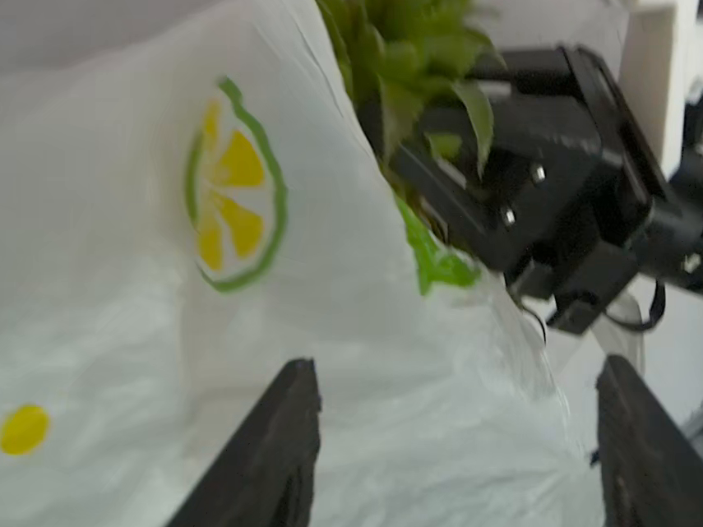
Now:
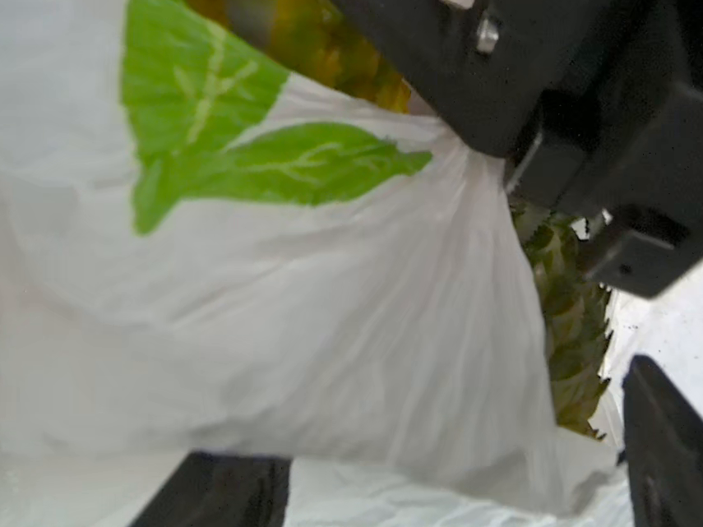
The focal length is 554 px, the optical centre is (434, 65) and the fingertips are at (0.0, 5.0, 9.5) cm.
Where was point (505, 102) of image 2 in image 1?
[512, 247]
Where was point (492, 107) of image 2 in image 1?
[505, 250]
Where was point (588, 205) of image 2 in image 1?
[556, 292]
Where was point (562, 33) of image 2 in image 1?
[543, 218]
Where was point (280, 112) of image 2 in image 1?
[439, 249]
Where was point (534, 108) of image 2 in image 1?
[527, 250]
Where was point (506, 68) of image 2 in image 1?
[515, 233]
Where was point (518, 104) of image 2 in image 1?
[518, 248]
